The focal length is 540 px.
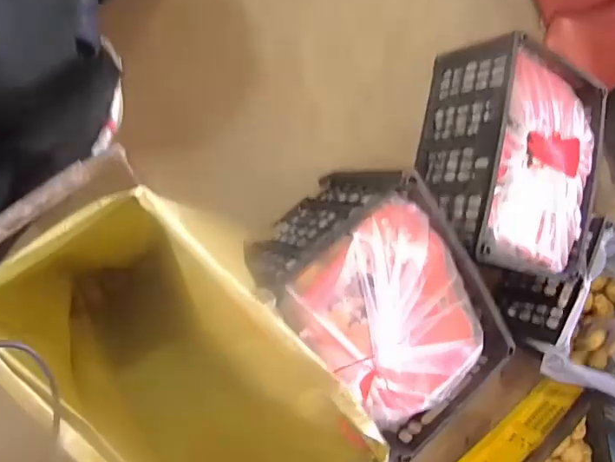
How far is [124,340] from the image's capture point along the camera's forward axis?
2.707 feet

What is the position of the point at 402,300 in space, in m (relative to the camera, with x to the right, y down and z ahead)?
(0.173, 0.128, 0.962)

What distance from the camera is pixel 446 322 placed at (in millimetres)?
1011

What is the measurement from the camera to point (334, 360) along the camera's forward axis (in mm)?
940

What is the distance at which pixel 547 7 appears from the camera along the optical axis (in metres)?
1.39

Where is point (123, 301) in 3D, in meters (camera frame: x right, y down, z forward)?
(-0.334, 0.134, 0.936)

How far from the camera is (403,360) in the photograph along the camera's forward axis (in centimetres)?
98.9

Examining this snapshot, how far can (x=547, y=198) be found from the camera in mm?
1109

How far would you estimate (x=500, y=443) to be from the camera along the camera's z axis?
1.44 meters

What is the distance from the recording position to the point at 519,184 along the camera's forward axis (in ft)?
3.54

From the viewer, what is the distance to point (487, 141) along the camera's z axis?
106.4 centimetres

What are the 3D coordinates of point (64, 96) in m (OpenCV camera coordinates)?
(-0.240, -0.130, 0.478)
